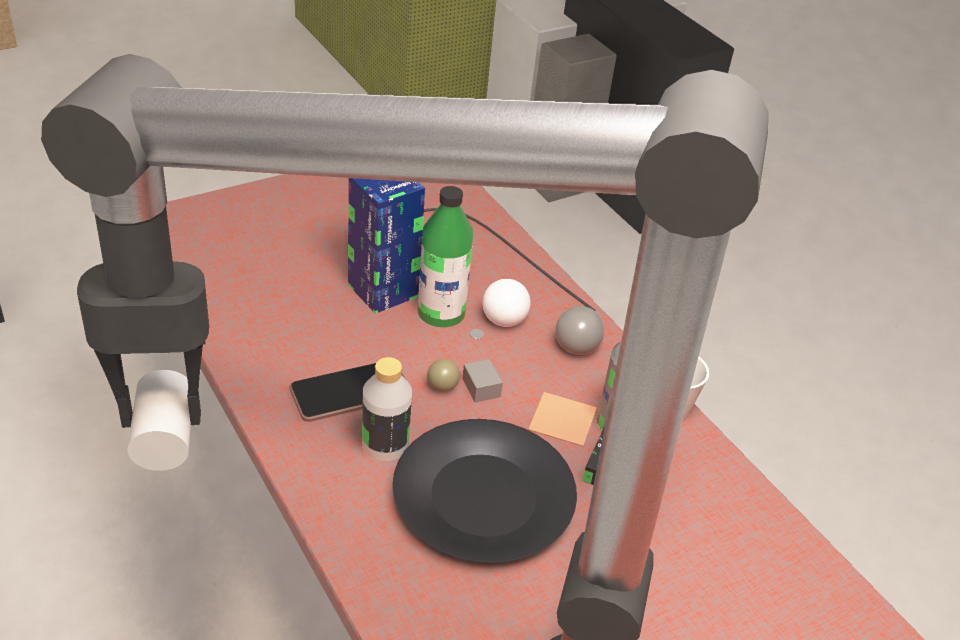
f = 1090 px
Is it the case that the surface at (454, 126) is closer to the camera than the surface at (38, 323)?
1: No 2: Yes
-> 2
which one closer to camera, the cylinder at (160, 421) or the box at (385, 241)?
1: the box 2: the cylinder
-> 2
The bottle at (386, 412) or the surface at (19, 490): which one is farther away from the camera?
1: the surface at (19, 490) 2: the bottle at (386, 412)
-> 1
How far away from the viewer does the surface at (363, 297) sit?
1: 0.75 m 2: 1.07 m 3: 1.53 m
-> 3
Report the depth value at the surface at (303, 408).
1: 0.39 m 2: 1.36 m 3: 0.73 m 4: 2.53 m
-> 2
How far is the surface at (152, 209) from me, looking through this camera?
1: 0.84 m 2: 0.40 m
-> 1
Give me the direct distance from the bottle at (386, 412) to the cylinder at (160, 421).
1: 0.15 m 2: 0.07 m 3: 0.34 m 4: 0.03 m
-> 3
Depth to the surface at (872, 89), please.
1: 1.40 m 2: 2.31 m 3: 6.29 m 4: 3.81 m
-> 4
